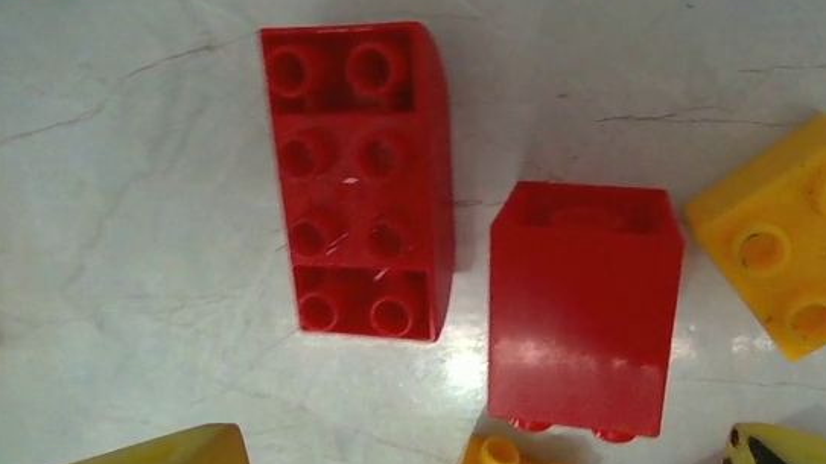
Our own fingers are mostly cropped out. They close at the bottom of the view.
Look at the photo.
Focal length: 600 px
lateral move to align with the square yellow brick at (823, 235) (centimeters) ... right 5.8
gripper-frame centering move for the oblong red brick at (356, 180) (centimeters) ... left 2.5, then up 3.0
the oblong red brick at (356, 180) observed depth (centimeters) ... 11.6
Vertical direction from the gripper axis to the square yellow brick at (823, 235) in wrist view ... up
